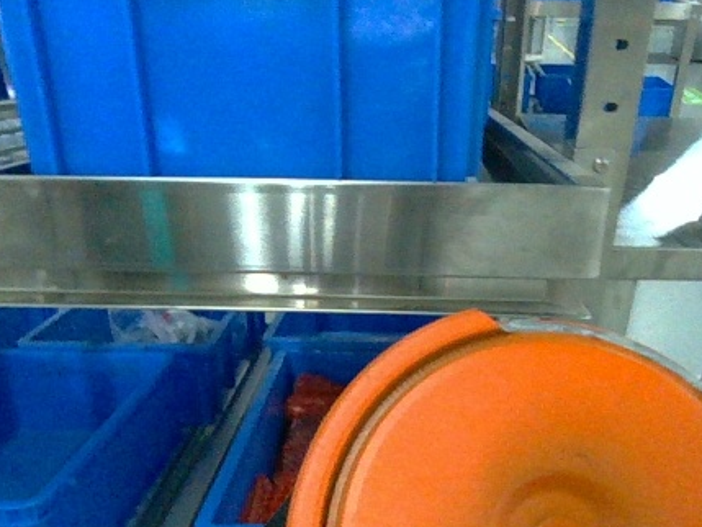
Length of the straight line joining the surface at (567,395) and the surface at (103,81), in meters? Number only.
0.459
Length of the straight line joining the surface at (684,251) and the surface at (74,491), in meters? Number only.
0.766
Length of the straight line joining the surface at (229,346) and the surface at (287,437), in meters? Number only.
0.275
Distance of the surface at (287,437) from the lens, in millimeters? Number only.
1058
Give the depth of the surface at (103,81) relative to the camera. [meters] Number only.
0.464
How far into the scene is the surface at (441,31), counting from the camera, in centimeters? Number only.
43.4
